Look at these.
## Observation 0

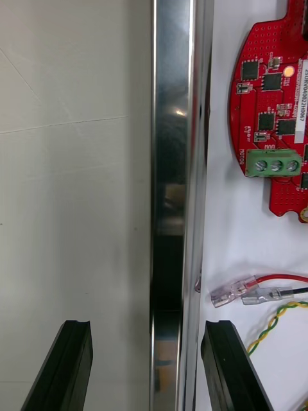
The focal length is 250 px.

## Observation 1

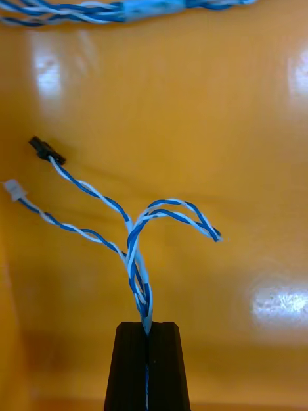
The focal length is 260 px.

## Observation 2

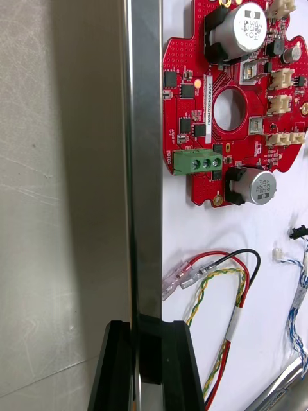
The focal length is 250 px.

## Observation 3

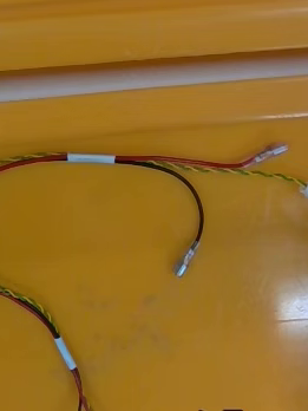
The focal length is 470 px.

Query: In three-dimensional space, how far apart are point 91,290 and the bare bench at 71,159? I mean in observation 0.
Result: around 6.2 centimetres
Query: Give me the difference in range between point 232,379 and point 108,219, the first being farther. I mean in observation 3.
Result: around 5.8 centimetres
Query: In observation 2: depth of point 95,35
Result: around 9.7 centimetres
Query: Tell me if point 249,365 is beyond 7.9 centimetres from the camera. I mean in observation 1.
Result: yes
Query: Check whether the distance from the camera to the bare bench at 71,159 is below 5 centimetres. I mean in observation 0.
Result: no
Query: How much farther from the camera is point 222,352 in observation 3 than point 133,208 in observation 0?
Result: 18.2 centimetres
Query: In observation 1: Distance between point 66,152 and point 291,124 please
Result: around 8.8 centimetres
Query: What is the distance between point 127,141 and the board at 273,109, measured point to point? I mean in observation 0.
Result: around 5.5 centimetres
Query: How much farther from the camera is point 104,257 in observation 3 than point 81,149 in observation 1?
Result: 14.9 centimetres
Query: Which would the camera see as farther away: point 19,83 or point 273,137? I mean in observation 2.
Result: point 273,137
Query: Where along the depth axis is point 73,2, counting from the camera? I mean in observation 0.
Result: around 8.8 centimetres
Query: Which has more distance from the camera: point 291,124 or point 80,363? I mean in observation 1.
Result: point 80,363
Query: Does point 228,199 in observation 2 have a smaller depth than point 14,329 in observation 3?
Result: yes
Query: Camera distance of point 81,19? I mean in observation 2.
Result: around 9.3 centimetres
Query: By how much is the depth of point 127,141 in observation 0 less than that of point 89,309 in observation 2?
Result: 2.4 centimetres
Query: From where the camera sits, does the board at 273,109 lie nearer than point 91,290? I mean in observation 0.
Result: yes
